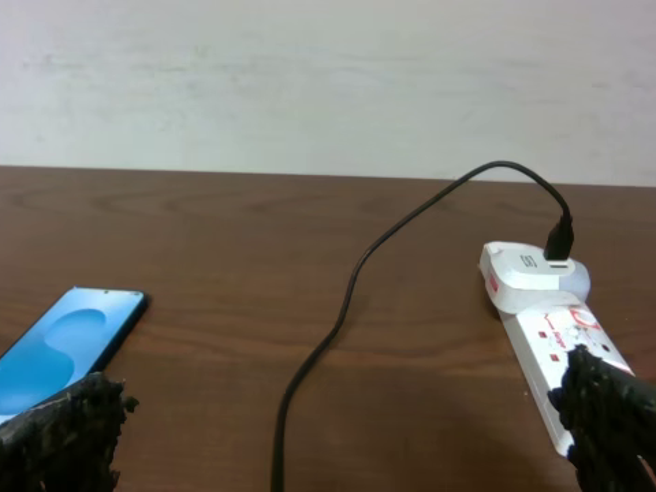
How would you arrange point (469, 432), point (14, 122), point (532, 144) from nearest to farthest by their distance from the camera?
1. point (469, 432)
2. point (532, 144)
3. point (14, 122)

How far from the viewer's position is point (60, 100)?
0.584 m

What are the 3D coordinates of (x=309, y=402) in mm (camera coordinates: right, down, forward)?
(-12, 104, 294)

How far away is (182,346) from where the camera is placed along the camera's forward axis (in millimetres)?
336

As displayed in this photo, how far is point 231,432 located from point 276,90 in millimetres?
420

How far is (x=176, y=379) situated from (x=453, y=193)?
15.99 inches

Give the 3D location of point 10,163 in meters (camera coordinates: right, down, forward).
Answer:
(-0.465, -0.121, 0.639)

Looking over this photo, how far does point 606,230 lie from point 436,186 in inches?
7.90

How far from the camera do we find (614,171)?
576 mm

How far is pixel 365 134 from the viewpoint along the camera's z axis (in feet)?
1.892

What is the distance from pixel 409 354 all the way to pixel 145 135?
1.545ft

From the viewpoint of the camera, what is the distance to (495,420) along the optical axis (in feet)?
0.928

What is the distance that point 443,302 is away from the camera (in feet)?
1.260

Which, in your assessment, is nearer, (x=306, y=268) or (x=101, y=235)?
(x=306, y=268)

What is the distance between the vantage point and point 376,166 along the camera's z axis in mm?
597

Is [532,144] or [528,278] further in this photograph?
[532,144]

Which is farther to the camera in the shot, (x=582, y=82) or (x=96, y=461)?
(x=582, y=82)

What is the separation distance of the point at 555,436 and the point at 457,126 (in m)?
0.397

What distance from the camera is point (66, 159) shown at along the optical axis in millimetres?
629

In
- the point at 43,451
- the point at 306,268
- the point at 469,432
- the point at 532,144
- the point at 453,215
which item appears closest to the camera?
the point at 43,451

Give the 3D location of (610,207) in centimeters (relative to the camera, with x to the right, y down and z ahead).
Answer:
(34.6, -4.8, 54.1)

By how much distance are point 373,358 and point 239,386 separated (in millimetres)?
98

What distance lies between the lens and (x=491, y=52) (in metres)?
0.514
